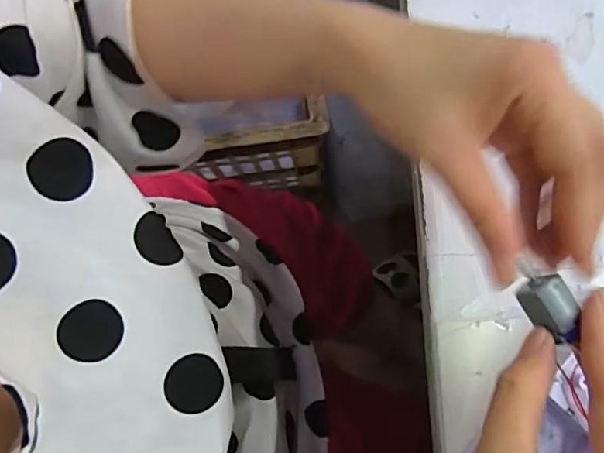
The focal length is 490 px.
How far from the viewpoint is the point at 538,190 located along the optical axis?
0.219m

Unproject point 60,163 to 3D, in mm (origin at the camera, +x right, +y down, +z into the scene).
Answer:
(-116, -31, 256)

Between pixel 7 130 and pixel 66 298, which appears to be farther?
pixel 66 298

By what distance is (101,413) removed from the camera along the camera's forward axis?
0.261m

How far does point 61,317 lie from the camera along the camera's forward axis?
256 millimetres

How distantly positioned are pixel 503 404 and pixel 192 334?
176mm

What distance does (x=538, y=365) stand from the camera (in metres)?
0.176

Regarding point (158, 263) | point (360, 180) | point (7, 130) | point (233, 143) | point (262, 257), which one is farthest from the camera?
point (360, 180)

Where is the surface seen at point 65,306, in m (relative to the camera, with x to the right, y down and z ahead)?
(-0.114, 0.039, 0.257)

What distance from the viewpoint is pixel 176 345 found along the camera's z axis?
0.928ft

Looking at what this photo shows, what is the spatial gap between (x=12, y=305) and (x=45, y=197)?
52mm

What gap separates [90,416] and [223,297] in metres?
0.156

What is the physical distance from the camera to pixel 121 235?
0.275m

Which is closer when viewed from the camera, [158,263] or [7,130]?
[7,130]

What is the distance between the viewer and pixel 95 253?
0.266m

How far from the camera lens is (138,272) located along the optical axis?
0.279m

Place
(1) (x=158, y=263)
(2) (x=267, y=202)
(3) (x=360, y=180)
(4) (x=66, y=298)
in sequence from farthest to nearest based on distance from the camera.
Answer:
(3) (x=360, y=180), (2) (x=267, y=202), (1) (x=158, y=263), (4) (x=66, y=298)

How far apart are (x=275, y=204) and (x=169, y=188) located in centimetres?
10.8

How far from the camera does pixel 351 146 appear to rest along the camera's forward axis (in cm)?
92.0

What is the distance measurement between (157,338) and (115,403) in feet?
0.121

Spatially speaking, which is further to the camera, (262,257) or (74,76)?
(262,257)

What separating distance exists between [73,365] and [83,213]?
0.250ft

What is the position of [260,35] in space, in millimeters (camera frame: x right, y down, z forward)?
(-19, -94, 246)
